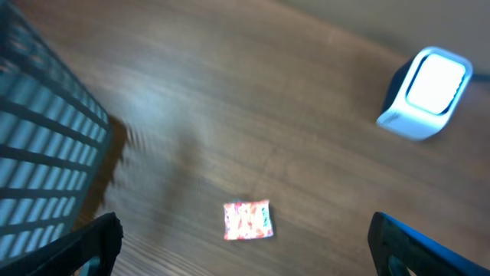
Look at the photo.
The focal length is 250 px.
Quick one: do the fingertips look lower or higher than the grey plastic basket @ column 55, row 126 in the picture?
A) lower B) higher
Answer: A
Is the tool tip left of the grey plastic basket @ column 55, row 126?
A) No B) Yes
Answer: A
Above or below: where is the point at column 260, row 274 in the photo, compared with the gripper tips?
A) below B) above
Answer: A
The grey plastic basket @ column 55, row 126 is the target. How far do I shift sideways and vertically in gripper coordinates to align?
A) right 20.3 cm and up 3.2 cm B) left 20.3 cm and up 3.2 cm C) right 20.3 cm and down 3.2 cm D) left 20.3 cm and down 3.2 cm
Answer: D
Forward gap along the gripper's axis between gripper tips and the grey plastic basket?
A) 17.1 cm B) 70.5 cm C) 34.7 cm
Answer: A
